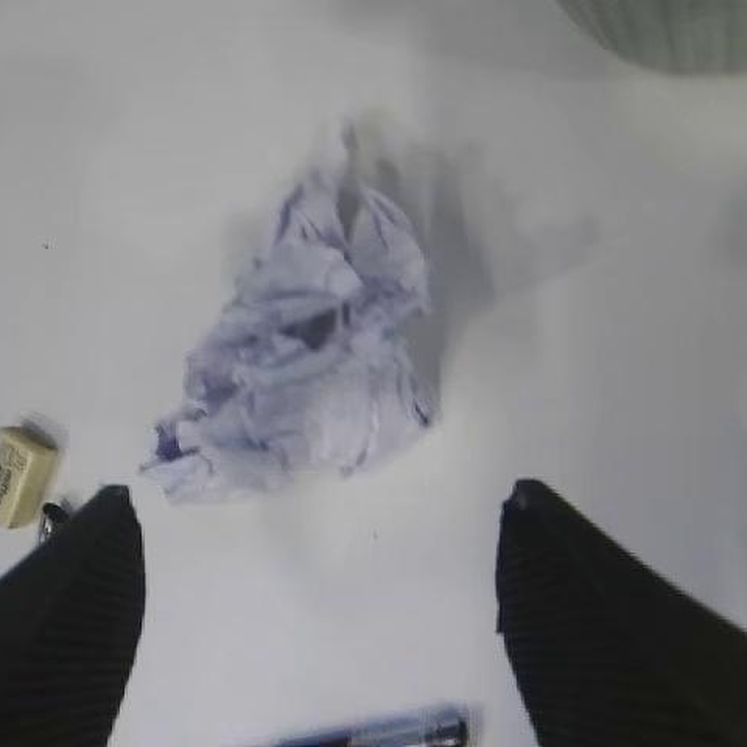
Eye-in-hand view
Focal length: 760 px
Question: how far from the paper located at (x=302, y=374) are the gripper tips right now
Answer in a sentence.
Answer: From the end effector fingertips to the paper located at (x=302, y=374) it is 85 mm.

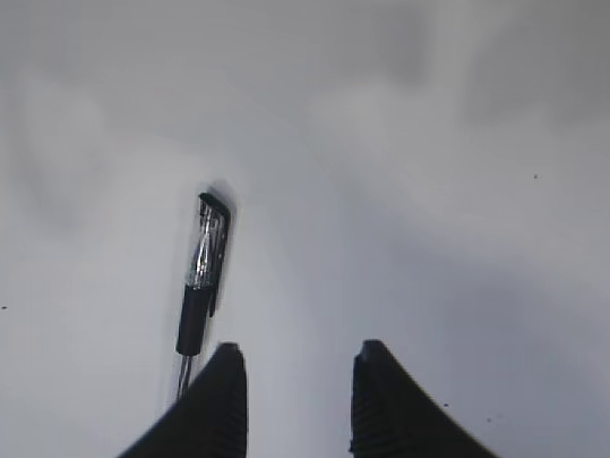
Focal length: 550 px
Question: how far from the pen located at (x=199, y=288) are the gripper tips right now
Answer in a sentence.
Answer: From the end effector fingertips to the pen located at (x=199, y=288) it is 106 mm.

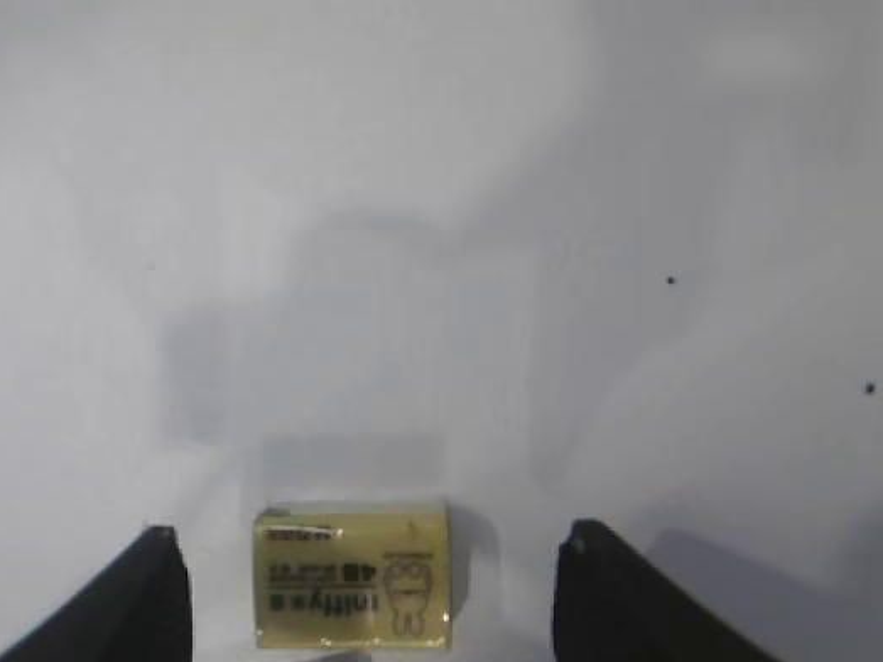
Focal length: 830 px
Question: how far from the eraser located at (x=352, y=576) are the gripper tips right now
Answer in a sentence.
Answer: From the end effector fingertips to the eraser located at (x=352, y=576) it is 14 mm.

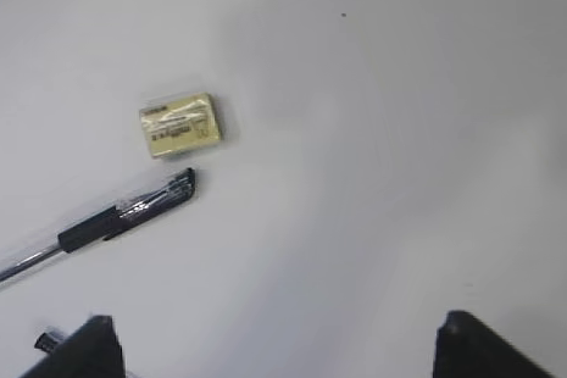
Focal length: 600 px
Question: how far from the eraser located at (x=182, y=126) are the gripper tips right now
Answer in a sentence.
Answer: From the end effector fingertips to the eraser located at (x=182, y=126) it is 160 mm.

